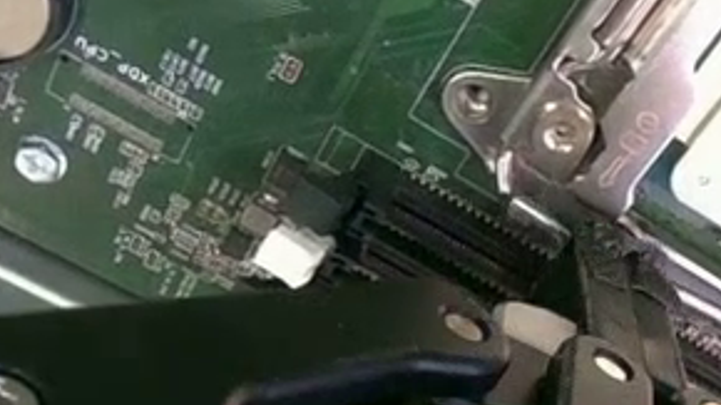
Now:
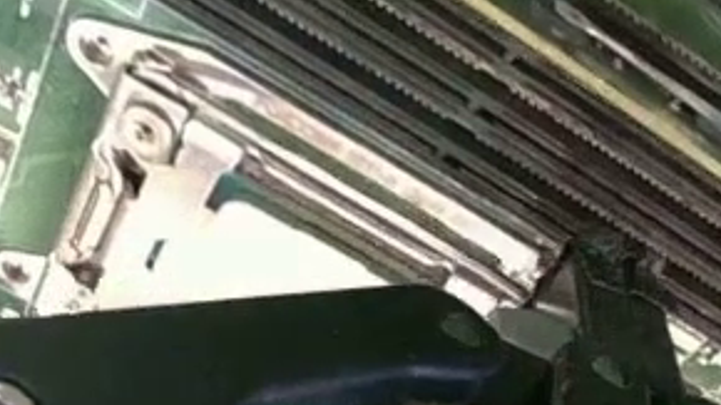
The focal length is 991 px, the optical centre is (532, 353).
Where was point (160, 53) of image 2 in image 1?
out of view
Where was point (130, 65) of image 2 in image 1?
out of view
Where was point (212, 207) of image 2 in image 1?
out of view
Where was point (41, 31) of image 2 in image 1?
out of view
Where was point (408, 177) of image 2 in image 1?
out of view
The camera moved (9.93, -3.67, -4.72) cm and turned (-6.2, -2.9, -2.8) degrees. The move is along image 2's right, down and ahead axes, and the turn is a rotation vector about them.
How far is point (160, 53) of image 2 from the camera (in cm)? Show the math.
Match in image 1: out of view, so can't triangulate
Depth by eye ≈ 15.2 cm
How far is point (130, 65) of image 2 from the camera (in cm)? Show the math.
Match in image 1: out of view, so can't triangulate
Depth by eye ≈ 15.4 cm
